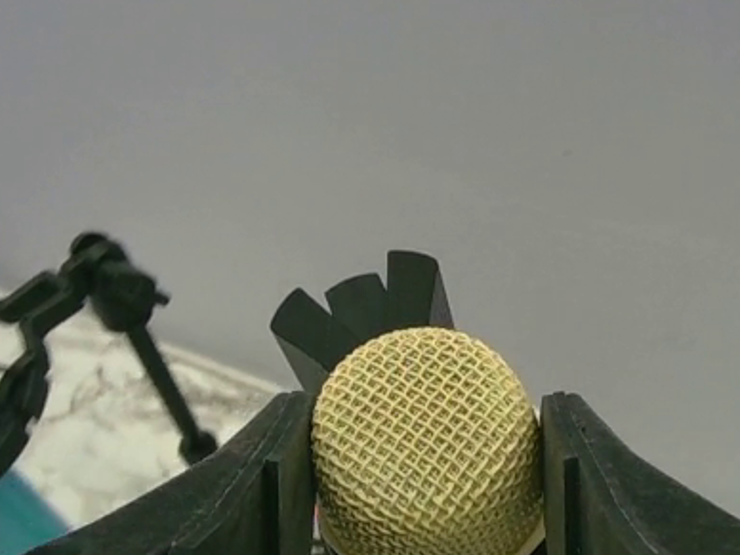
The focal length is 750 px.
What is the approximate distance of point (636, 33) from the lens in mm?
269

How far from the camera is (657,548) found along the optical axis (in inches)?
2.70

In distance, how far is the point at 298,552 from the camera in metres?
0.119

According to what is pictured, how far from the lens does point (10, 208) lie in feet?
2.043

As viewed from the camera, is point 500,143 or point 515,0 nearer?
point 515,0

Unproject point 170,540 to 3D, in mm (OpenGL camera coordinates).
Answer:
(-21, -28, -81)

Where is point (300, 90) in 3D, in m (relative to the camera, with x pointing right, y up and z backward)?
(-0.033, 0.091, -0.378)

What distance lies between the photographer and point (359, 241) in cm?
43.3

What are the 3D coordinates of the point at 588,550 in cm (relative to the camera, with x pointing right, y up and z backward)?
(2.8, -3.5, -9.2)

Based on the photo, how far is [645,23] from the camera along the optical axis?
26.5cm

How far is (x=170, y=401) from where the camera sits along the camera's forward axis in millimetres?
344

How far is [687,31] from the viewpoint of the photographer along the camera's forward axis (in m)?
0.258

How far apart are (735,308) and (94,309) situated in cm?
27.0

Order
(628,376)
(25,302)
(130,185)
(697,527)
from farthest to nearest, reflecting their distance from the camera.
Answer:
(130,185) → (628,376) → (25,302) → (697,527)

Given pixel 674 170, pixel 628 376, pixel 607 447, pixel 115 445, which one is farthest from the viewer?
pixel 115 445

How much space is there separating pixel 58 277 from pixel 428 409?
0.191 meters

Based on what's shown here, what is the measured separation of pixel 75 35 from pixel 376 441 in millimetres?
385

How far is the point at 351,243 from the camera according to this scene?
1.437 feet

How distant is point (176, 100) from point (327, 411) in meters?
0.336

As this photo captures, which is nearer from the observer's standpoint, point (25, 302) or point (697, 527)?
point (697, 527)

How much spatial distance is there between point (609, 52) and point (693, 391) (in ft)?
0.628

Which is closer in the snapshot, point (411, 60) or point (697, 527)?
point (697, 527)

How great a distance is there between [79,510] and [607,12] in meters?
0.473
